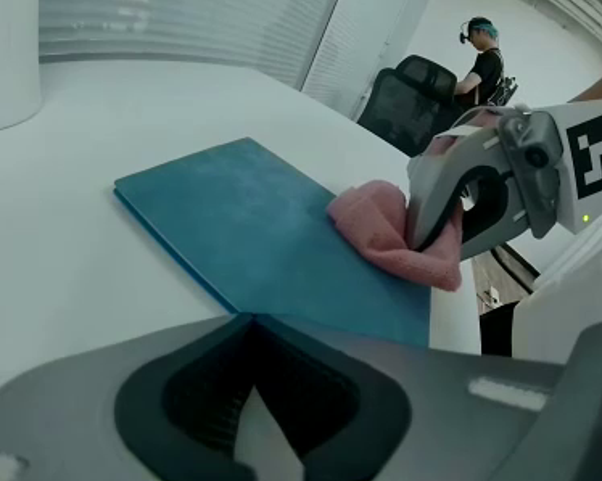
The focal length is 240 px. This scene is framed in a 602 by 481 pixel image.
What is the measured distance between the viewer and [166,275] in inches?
4.74

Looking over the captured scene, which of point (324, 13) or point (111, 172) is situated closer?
point (111, 172)

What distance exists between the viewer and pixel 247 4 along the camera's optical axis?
0.41 metres

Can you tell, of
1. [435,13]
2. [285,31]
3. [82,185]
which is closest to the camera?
[82,185]

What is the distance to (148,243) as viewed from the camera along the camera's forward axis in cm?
12.5

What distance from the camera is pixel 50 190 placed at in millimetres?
104

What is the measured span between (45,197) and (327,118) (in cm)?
50.1

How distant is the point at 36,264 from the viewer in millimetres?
80

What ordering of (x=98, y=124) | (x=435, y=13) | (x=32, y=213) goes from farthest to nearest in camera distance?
(x=435, y=13) > (x=98, y=124) > (x=32, y=213)

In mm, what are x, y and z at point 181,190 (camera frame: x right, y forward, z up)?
(-85, 155, 34)

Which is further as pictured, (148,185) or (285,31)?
(285,31)

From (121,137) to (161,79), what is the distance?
0.665 feet

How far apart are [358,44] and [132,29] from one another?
1.18 meters

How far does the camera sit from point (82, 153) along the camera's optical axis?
134 millimetres

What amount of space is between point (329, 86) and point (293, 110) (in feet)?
2.76

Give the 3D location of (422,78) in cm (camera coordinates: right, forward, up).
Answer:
(65.9, 104.8, 78.7)

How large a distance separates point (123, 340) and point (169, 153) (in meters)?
0.16

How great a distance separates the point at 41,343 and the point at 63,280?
33 mm

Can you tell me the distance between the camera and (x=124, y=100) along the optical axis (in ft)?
0.67

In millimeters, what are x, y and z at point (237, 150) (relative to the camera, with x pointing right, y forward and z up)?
(-61, 223, 89)

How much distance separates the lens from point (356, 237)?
197mm

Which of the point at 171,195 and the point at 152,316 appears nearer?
the point at 152,316

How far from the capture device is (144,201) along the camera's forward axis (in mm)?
133
